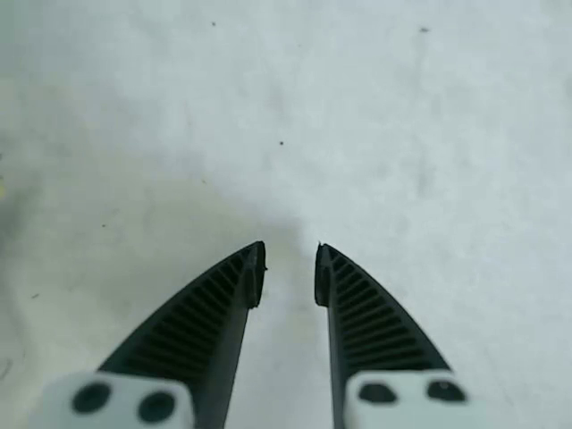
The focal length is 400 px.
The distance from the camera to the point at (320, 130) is 13.2 cm.
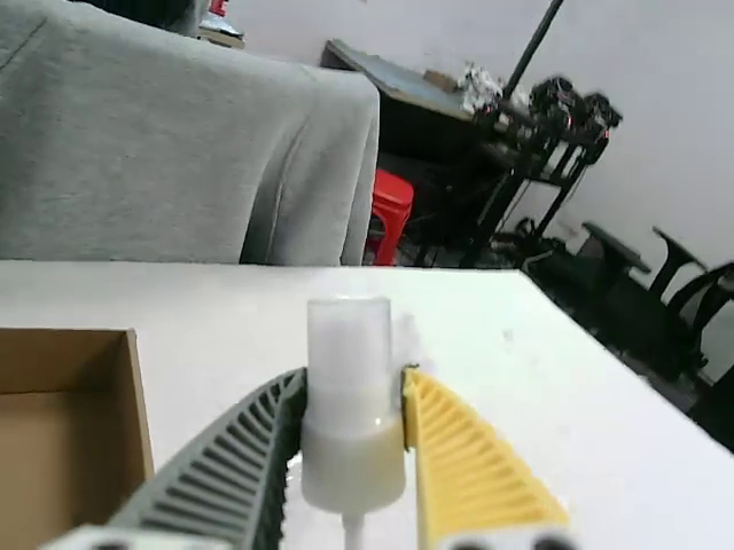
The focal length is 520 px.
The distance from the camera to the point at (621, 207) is 224.9 cm.
